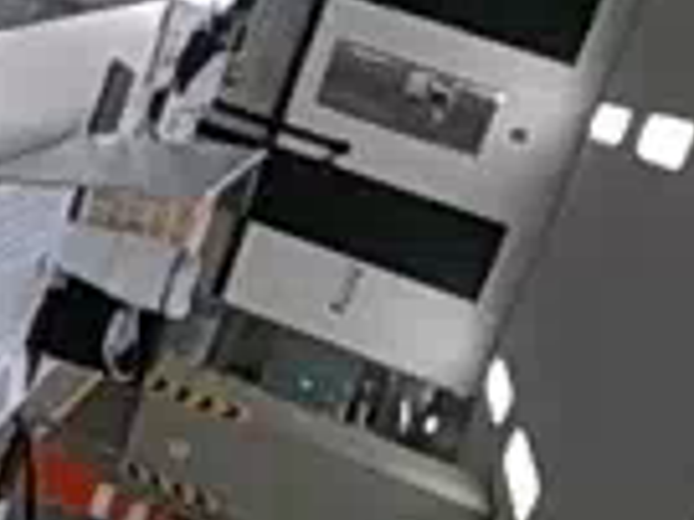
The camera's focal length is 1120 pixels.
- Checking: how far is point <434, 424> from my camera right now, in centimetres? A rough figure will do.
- 1056 centimetres.
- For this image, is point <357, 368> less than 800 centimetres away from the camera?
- No.
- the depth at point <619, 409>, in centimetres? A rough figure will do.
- 633 centimetres.
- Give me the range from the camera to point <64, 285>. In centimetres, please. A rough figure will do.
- 152 centimetres.
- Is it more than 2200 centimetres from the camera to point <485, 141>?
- No.
